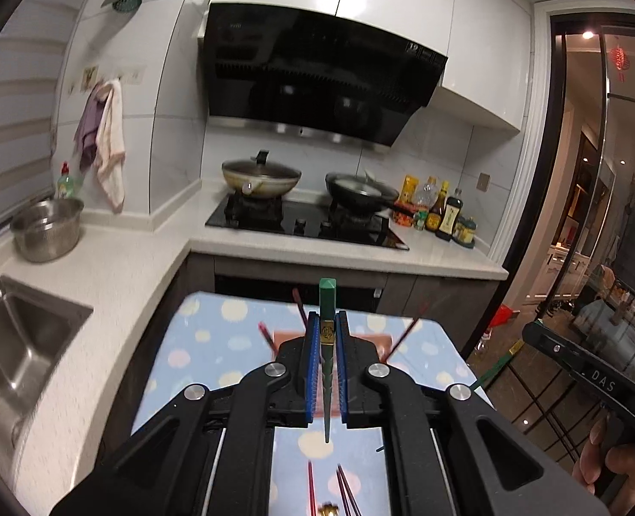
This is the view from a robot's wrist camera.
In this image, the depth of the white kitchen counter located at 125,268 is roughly 52 centimetres.
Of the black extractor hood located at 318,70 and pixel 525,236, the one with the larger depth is pixel 525,236.
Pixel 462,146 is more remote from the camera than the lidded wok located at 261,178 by 42 centimetres.
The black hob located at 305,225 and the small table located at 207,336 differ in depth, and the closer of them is the small table.
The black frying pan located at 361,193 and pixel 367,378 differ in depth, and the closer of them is pixel 367,378.
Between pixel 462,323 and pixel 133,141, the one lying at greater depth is pixel 462,323.
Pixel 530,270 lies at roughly 188 centimetres from the camera.
